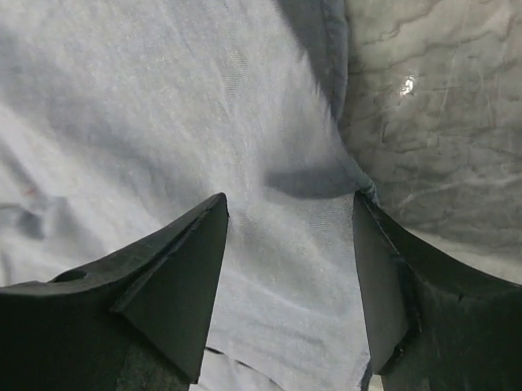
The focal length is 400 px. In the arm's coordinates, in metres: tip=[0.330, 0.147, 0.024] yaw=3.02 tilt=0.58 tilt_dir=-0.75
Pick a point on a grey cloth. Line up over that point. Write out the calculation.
Grey cloth: at (158, 63)
Going straight down, the gripper lands at: (303, 187)
Gap right in the image: about -0.070 m
Gap up in the image: about 0.040 m
Image right, in the arm's axes = (cos(yaw), sin(yaw)) = (cos(3.02), sin(3.02)) = (-0.993, 0.121)
Image up, in the arm's axes = (-sin(yaw), cos(yaw)) = (-0.121, -0.993)
Move = gap right * image right + gap up * image up = -0.070 * (-0.993, 0.121) + 0.040 * (-0.121, -0.993) = (0.065, -0.048) m
New position = tip + move = (0.330, 0.147) + (0.065, -0.048) = (0.395, 0.099) m
Length of the move = sqrt(0.065^2 + (-0.048)^2) = 0.081 m
Lined up before the move (within 0.02 m)? 0.081 >= 0.02, so no
